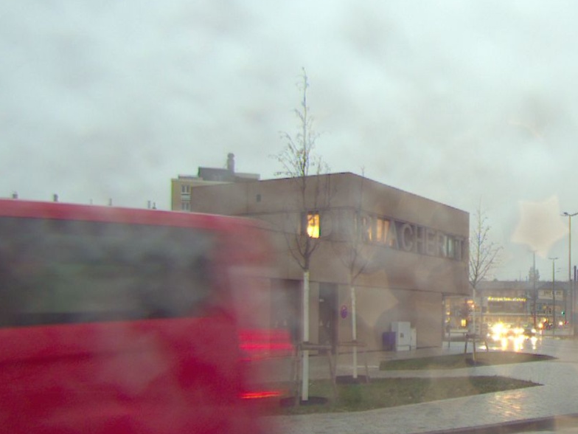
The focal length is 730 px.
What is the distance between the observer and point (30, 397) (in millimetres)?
3507

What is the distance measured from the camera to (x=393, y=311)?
34.6m

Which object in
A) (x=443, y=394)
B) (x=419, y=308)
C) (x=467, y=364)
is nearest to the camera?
(x=443, y=394)

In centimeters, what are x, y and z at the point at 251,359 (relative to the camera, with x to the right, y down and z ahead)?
(-20, 73, 398)

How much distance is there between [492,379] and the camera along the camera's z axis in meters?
16.6

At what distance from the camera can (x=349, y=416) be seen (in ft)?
33.2

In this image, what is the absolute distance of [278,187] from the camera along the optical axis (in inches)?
1340

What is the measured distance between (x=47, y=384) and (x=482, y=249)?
23.5m

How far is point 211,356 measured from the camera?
3.89m

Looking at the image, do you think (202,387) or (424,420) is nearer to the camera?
(202,387)

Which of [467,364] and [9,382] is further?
[467,364]

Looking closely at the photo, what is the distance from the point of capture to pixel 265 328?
4030 mm

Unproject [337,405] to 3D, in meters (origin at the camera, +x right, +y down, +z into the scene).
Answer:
(0.78, 2.95, 11.85)

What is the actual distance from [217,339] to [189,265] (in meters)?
0.39

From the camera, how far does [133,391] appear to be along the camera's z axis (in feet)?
12.2

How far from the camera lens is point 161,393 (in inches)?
148

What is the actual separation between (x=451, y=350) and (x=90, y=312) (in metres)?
27.8

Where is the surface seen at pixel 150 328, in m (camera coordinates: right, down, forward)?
(-0.66, 0.53, 3.82)

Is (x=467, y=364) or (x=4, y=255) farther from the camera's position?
(x=467, y=364)

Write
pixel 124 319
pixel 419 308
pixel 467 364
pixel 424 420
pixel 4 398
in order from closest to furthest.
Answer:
pixel 4 398 < pixel 124 319 < pixel 424 420 < pixel 467 364 < pixel 419 308

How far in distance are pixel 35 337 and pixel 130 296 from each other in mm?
439

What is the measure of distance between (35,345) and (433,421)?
6744 millimetres

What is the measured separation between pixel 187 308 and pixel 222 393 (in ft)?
1.48
